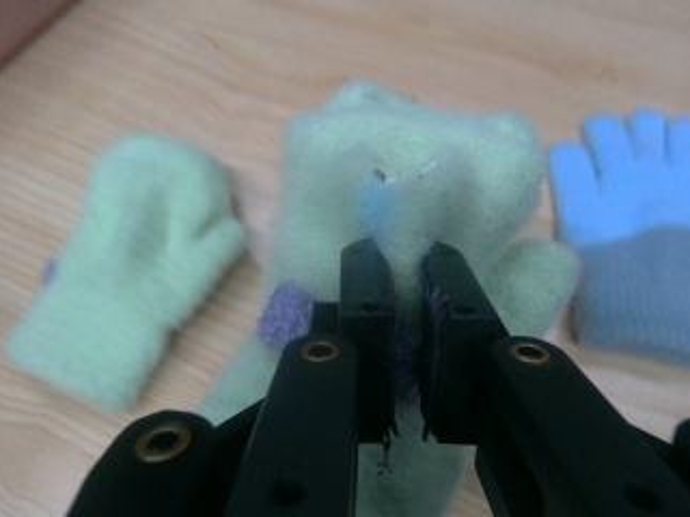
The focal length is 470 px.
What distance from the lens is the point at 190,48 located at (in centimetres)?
27.4

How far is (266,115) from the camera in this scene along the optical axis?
249mm

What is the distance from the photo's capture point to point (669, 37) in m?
0.266

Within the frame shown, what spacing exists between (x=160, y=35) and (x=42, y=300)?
177 millimetres

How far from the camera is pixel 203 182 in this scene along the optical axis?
19.9cm

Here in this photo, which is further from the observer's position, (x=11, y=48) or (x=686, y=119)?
(x=11, y=48)

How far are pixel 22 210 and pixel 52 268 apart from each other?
5.5 cm

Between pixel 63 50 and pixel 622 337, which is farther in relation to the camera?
pixel 63 50

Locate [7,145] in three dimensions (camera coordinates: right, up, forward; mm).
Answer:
(-177, 59, 246)

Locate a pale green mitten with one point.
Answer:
[402,184]

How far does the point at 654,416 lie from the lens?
17.5cm

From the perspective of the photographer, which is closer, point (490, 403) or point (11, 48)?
point (490, 403)

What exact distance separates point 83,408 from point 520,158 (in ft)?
0.598

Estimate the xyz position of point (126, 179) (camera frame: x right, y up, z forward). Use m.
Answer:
(-0.092, 0.033, 0.199)

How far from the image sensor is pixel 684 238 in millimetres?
193

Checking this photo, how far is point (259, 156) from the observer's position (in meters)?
0.237

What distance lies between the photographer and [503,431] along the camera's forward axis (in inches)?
2.60

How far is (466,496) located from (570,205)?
0.132 meters
